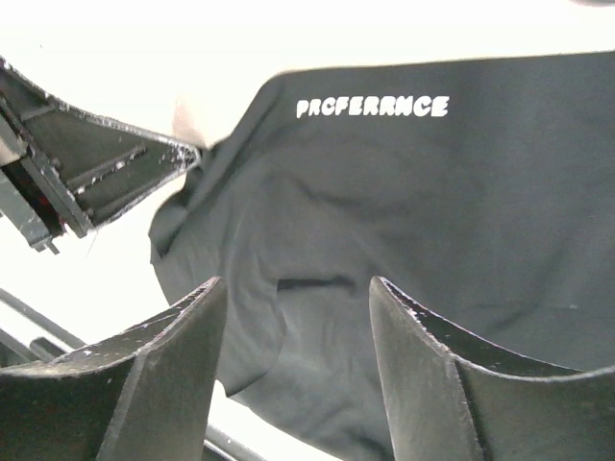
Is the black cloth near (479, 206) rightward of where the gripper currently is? Yes.
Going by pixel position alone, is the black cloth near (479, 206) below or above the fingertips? Above.
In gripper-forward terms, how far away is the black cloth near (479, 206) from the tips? Around 44 mm.
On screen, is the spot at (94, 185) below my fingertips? No.
